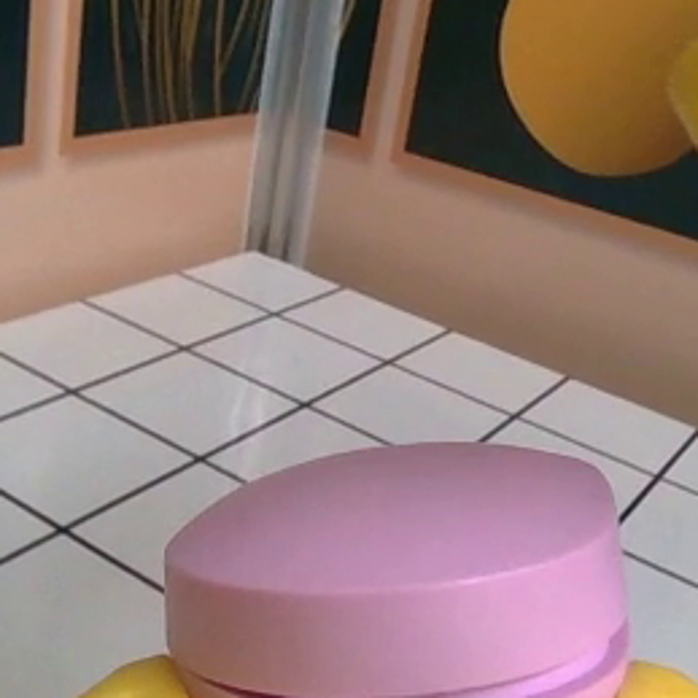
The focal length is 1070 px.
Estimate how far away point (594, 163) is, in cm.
79.2
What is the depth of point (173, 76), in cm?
78.3
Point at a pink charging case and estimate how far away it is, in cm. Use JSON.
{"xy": [397, 621], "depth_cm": 7.4}
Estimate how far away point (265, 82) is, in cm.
88.1
